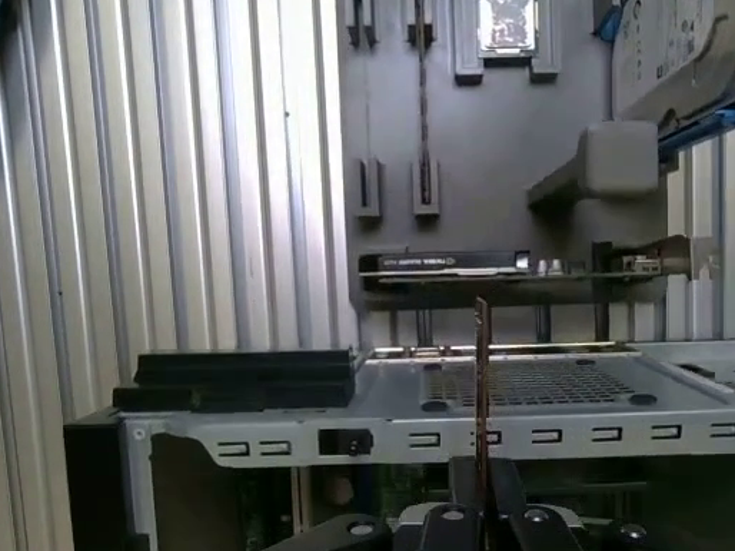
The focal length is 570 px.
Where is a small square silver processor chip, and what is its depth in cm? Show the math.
Location: (505, 15)
Edges: (479, 25), (536, 25)
Span in pixels = 536 - 479 = 57 px
Physical span ~ 3.5 cm
Distance = focal length * physical span / span in pixels = 570 * 3.5 / 57 = 35.0 cm
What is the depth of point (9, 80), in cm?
35.0
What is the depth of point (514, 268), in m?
0.29
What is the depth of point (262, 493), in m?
0.36
